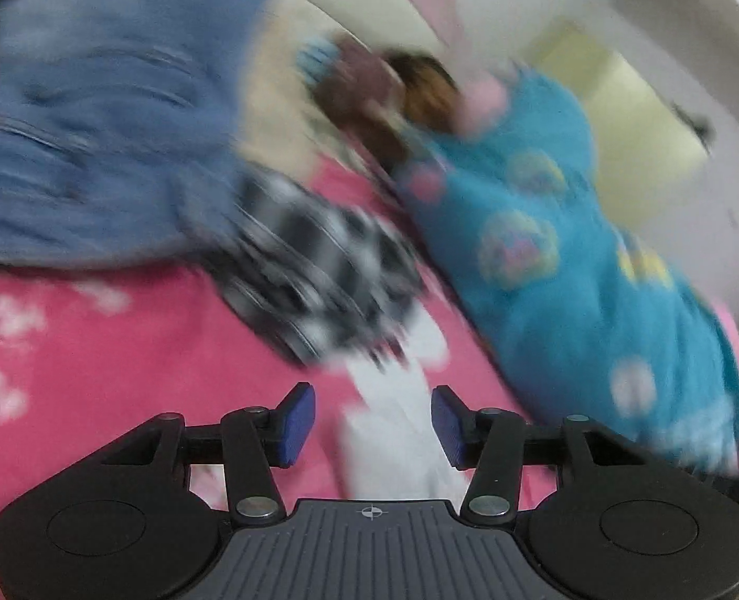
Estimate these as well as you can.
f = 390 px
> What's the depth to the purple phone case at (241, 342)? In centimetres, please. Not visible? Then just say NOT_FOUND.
NOT_FOUND
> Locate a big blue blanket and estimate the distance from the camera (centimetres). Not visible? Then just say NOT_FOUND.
(571, 271), 46.5 centimetres
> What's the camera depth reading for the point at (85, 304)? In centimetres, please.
16.8 centimetres
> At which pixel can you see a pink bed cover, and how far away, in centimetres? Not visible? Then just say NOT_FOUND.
(84, 376), 14.3 centimetres
